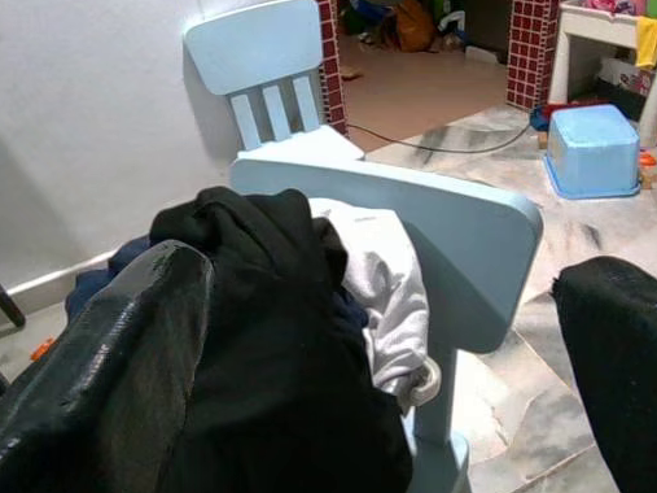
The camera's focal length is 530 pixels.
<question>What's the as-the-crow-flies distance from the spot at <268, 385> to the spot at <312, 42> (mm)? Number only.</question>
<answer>1312</answer>
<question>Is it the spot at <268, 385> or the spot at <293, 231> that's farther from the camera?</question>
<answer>spot at <293, 231></answer>
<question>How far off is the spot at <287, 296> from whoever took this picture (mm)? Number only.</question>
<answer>319</answer>
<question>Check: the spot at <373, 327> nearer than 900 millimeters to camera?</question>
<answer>Yes.</answer>
